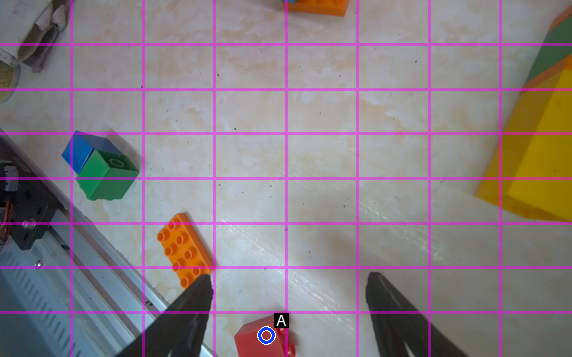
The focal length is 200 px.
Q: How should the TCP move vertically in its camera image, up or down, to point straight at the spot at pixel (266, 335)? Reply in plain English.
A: From the wrist cam's viewpoint, getting the tool on the spot at pixel (266, 335) means going down.
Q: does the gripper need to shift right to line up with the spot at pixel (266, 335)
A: no
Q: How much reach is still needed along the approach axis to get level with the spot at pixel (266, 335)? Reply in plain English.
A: The forward offset of the spot at pixel (266, 335) from the gripper's fingertips along the tool axis is 2.4 centimeters.
